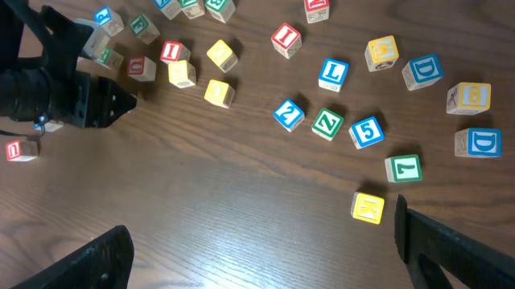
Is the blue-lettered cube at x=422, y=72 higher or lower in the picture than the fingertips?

The blue-lettered cube at x=422, y=72 is higher in the picture.

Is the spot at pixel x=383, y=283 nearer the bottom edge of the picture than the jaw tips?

Yes.

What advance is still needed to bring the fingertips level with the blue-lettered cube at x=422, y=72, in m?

Approximately 0.242 meters.

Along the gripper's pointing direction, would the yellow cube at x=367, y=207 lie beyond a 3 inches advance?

Yes

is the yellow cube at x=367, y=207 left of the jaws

No

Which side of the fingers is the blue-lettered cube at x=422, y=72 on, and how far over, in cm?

Just about 19.7 centimeters right.

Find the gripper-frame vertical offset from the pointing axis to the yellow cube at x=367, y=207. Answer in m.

Shift 0.123 meters down.

